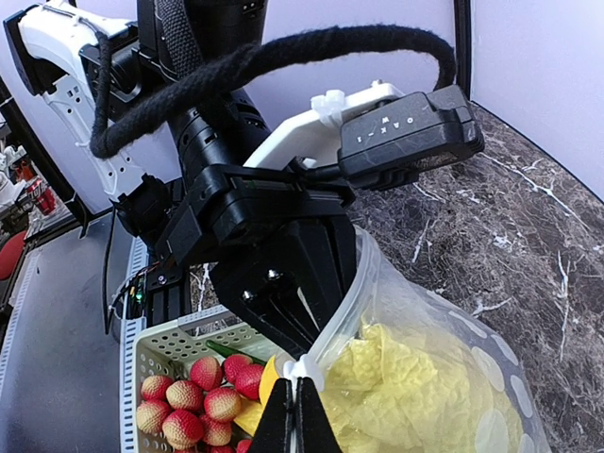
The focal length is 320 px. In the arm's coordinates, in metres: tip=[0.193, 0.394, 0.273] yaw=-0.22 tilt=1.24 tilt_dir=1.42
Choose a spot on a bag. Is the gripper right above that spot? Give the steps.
Bag: at (422, 379)
Where the gripper would land: below the picture
Gap right in the picture ≈ 0.046 m
Gap up in the picture ≈ 0.007 m
Picture right, in the arm's axes = (cos(yaw), sin(yaw)) = (cos(-0.22), sin(-0.22)) = (0.976, -0.218)
Picture up, in the arm's axes = (-sin(yaw), cos(yaw)) = (0.218, 0.976)
Move = gap right × picture right + gap up × picture up = 0.046 × (0.976, -0.218) + 0.007 × (0.218, 0.976) = (0.046, -0.003) m
Goal = tip + move = (0.193, 0.394) + (0.046, -0.003) = (0.239, 0.391) m
Distance to move = √(0.046² + (-0.003)²) = 0.046 m
Lined up (within 0.02 m)? 0.046 ≥ 0.02, so no
